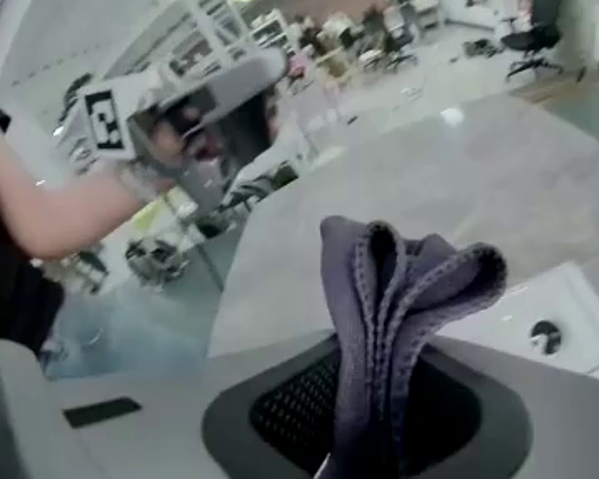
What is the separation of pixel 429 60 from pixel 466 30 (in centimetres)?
148.0

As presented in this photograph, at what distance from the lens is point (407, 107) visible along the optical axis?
2.420 metres

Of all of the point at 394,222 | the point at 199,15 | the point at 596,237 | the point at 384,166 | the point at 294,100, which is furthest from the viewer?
the point at 294,100

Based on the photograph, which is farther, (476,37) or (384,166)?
(476,37)

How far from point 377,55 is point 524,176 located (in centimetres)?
425.3

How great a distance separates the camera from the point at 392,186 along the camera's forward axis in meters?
0.391

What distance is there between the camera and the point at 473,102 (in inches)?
15.67

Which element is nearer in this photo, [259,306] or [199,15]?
[259,306]

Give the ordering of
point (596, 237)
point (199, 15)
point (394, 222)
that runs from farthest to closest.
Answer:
point (199, 15)
point (394, 222)
point (596, 237)

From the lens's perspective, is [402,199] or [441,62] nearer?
[402,199]

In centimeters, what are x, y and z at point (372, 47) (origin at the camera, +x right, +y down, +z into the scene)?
(100.5, -305.8, 322.4)

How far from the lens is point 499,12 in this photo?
189.9cm

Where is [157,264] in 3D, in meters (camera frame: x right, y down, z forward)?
(-1.335, 0.250, 2.381)

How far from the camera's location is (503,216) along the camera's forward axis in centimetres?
24.4

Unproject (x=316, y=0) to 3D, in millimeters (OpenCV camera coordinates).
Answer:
(9, -5011, 4074)

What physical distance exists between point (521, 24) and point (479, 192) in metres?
3.168

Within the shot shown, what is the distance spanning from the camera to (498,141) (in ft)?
1.009

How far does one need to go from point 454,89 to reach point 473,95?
0.347 meters

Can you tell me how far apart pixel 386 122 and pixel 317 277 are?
8.635 ft

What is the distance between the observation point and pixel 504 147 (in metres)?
0.292

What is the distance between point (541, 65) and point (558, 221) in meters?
2.961

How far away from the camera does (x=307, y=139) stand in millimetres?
2176

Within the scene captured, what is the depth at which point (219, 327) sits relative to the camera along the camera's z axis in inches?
16.78
